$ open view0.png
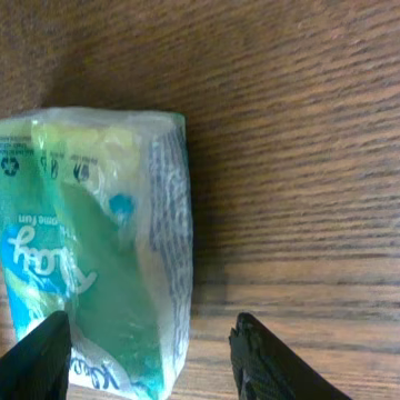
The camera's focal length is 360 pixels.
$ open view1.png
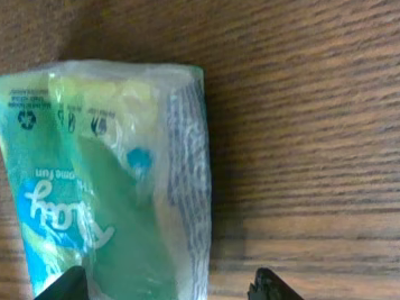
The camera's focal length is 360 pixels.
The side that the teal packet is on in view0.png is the left.
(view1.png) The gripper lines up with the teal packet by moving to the left.
